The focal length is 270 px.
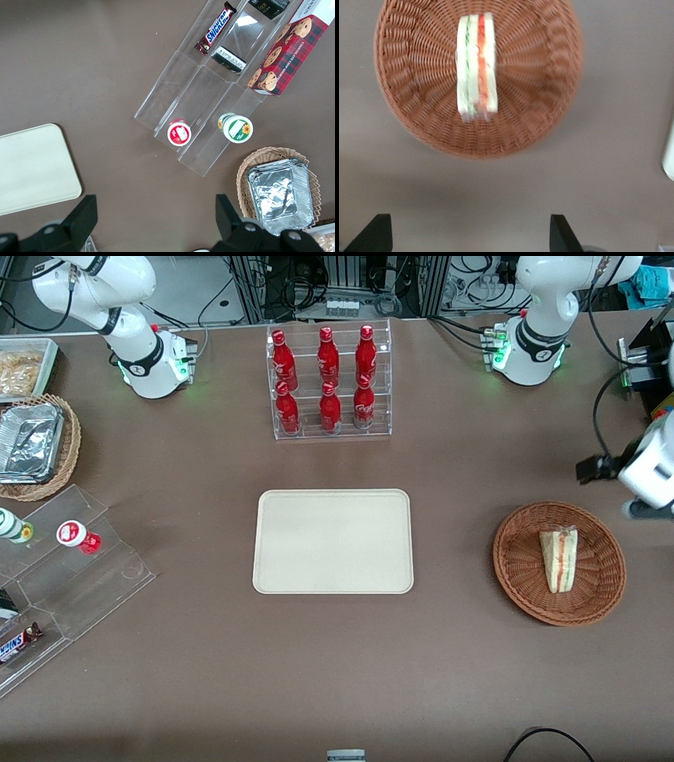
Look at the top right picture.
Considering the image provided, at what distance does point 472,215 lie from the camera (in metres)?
0.53

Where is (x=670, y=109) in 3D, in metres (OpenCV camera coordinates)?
(0.272, -0.028, 0.460)

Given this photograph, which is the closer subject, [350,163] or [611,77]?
[611,77]

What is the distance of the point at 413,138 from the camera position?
1.557 feet

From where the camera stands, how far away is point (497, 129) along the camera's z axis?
1.482 feet

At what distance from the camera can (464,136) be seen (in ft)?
1.46

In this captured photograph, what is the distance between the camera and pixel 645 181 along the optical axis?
505 millimetres

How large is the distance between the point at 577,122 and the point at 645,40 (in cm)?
16.1

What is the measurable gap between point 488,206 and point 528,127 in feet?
0.63

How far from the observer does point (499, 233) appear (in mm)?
544

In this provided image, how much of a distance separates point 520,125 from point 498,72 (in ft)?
0.30

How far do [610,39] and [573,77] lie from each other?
3.77 inches

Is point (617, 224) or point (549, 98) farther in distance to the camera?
point (617, 224)

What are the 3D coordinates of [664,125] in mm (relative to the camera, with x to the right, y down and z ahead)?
(267, 0, 469)

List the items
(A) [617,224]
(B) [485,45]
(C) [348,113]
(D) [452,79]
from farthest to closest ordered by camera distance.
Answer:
(A) [617,224] → (C) [348,113] → (D) [452,79] → (B) [485,45]

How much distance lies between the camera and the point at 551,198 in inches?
20.36

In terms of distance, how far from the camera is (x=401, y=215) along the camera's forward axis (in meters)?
0.53

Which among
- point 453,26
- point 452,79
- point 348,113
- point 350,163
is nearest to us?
point 453,26

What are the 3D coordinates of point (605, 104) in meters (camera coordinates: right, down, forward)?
(0.164, -0.035, 0.456)

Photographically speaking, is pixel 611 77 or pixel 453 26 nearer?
pixel 453 26

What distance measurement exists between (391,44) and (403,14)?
0.05 metres

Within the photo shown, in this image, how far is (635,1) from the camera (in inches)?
15.92

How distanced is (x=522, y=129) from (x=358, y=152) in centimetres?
30.5
